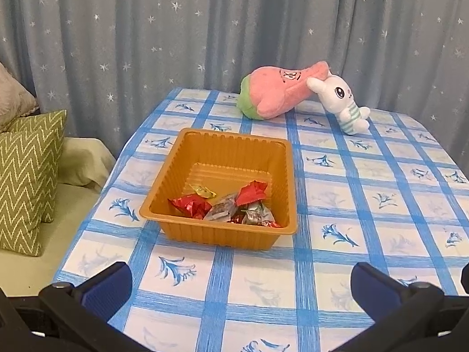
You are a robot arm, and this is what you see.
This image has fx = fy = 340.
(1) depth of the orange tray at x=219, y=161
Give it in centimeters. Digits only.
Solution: 65.4
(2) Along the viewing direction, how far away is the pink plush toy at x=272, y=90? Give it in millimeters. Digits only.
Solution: 784
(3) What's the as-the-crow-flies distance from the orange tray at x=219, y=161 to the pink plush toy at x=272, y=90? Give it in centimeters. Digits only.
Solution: 25.1
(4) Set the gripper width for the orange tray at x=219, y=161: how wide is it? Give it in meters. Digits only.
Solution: 0.211
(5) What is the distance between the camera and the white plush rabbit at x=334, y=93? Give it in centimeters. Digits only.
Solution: 76.2
